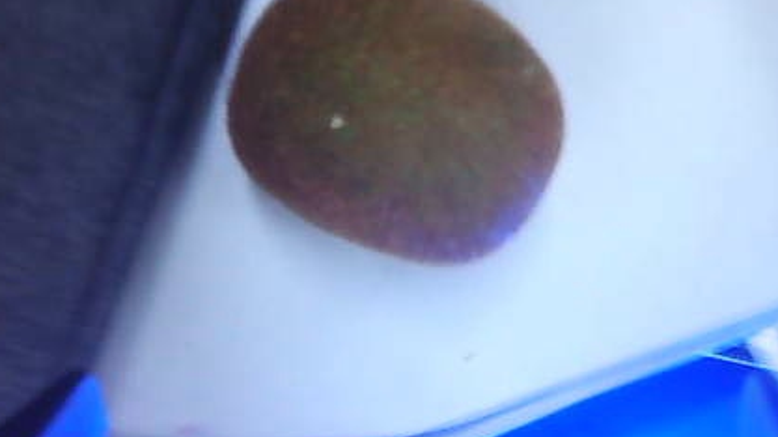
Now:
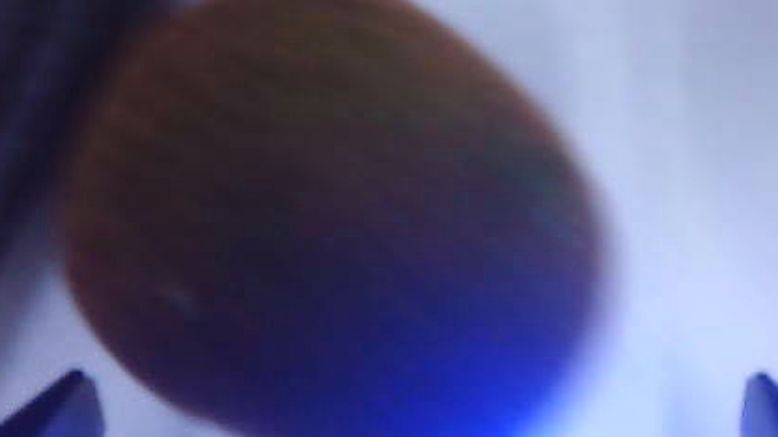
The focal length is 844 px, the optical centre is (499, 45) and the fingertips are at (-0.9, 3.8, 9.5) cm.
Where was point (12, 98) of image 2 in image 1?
[168, 70]
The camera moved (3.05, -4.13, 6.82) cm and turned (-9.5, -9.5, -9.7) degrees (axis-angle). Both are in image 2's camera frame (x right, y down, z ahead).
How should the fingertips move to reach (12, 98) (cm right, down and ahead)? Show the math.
Same point in image 1: (168, 70)
Lens distortion: small
Corrected for the turn = (168, 70) rotated by (9.5, 9.5, 9.7) degrees = (329, -111)
Shift in x = 329 - 12 = 317 px
Pixels from centre = 329 - 499 = -170 px
Depth = (focal length * move right - pixels from centre * move ahead) / shift = (844 * 3.05 - (-170) * 6.82) / 317 = (2574.2 - (-1159.4)) / 317 = 3733.6 / 317 = 11.8 cm
Right of the camera = (x - centre x) * depth / focal length = (12 - 499) * 11.8 / 844 = -6.8 cm
Down from the camera = (y - centre y) * depth / focal length = (98 - 45) * 11.8 / 844 = 0.7 cm
Offset = (right, down, depth) - fingertips = (-6.8, 0.7, 11.8) - (-0.9, 3.8, 9.5) = (-5.9, -3.1, 2.3) cm
If I closed now, would that point be between the fingertips? no
